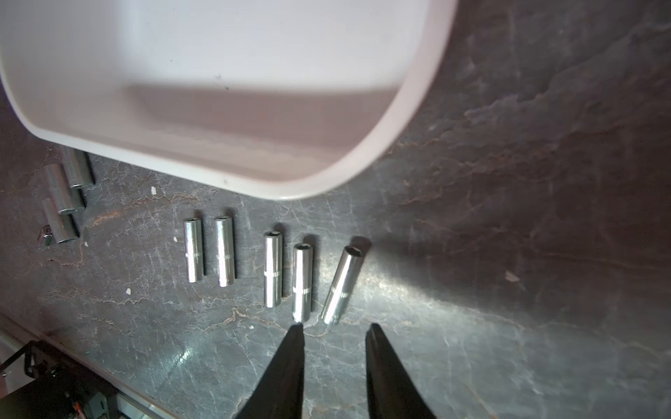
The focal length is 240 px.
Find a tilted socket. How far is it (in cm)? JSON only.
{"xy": [343, 285], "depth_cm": 13.6}
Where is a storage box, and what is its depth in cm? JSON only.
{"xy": [399, 119], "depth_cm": 5.9}
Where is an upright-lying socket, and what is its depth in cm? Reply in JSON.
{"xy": [301, 283], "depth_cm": 14.6}
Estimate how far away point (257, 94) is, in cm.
14.4
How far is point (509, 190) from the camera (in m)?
0.11
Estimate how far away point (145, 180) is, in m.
0.20
